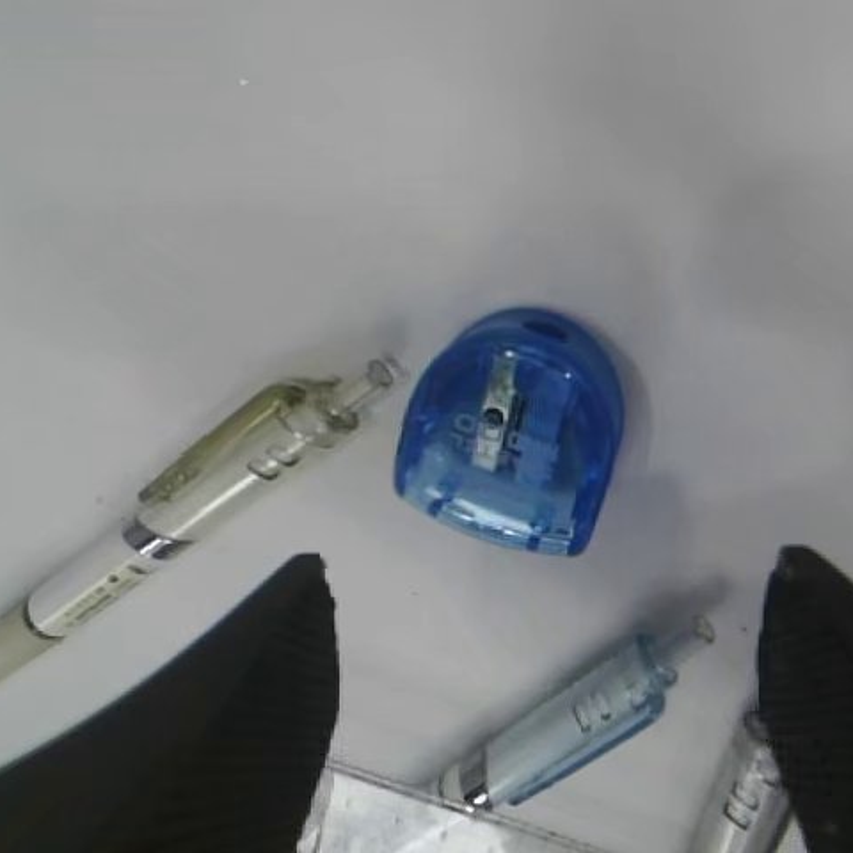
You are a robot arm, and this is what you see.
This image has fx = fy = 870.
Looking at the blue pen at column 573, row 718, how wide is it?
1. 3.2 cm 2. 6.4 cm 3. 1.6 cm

3.

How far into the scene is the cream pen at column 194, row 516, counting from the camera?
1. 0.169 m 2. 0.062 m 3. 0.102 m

1.

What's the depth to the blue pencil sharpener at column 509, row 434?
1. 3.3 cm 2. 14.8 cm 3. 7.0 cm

2.

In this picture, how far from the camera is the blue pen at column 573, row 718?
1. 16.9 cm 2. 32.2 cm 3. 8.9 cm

1.

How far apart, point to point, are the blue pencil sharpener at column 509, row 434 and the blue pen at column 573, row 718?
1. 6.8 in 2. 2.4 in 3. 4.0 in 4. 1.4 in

2.

